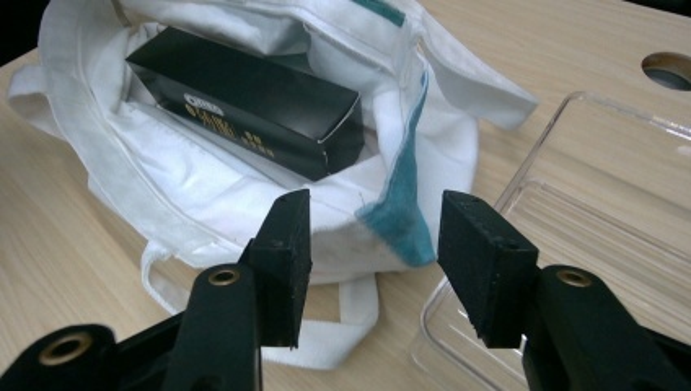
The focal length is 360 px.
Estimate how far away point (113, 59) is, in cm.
30.1
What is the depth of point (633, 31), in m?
0.327
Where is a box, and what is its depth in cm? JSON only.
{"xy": [284, 113], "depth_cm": 22.6}
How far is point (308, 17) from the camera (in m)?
0.224
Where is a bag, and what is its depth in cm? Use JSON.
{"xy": [191, 191], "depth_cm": 24.5}
